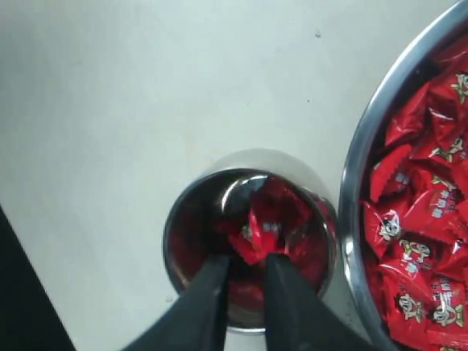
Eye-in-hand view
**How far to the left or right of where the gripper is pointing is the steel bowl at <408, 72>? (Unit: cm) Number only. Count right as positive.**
7.2

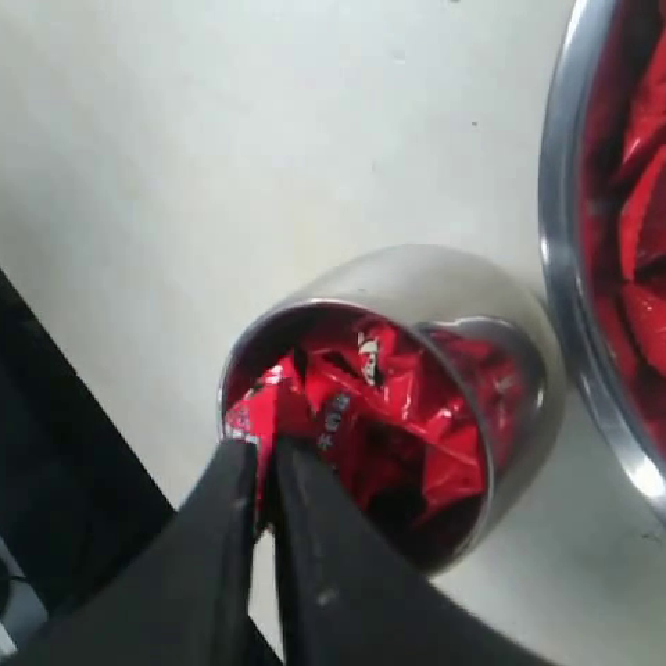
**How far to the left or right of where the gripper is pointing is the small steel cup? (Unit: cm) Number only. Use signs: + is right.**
4.3

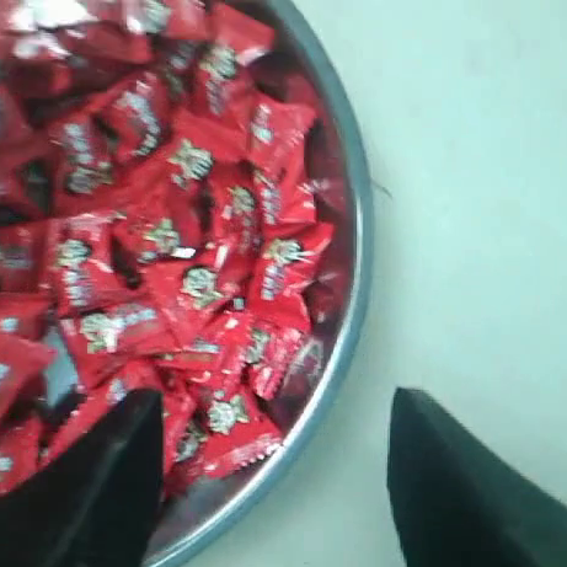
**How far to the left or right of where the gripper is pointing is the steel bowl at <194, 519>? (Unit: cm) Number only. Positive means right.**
-2.8

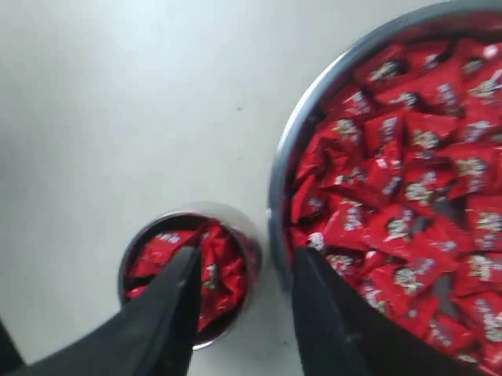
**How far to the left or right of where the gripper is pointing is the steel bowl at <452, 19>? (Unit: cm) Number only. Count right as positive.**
11.9

